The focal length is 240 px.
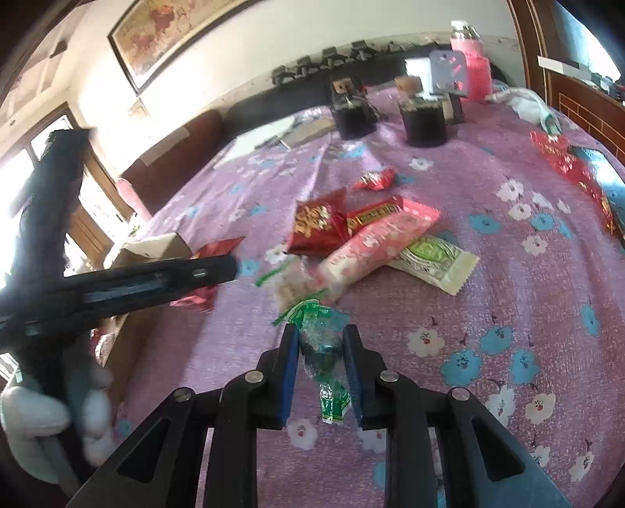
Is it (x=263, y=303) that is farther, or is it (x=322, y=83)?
(x=322, y=83)

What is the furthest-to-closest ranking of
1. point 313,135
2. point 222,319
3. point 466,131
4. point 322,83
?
point 322,83 > point 313,135 > point 466,131 > point 222,319

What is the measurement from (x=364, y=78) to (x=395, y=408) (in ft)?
4.879

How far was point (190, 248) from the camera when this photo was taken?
271 millimetres

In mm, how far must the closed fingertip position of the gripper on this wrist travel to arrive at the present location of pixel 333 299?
33

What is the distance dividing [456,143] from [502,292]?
20.8 cm

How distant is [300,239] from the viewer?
0.192m

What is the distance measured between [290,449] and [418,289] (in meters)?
0.122

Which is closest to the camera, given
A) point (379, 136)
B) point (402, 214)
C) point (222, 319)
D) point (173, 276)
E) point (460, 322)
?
point (173, 276)

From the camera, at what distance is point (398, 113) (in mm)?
350

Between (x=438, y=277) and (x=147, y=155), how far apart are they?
1.582 metres

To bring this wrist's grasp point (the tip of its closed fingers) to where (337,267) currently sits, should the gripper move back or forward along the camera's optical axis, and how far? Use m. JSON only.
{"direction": "forward", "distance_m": 0.024}

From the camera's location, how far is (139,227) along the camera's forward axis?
1799 millimetres

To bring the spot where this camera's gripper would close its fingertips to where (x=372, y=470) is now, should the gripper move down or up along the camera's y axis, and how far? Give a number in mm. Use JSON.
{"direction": "down", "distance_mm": 62}

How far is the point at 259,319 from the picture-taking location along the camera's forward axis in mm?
172

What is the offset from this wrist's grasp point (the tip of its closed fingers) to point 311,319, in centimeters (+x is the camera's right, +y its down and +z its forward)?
(-0.5, -1.0, -0.4)

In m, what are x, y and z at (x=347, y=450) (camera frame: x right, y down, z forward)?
(0.014, 0.092, 0.096)

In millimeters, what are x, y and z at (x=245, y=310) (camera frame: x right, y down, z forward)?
(-58, 33, 183)

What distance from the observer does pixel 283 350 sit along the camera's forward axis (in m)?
0.094

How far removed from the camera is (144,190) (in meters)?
1.059

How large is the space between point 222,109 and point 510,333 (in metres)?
2.145

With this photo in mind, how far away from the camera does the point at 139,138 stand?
70.12 inches

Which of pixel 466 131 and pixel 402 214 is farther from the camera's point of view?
pixel 466 131

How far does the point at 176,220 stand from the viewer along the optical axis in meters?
0.374

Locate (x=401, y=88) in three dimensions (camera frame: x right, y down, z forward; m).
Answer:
(0.101, -0.219, 0.220)

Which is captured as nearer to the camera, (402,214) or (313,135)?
(402,214)

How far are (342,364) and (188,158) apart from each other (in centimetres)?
168.7
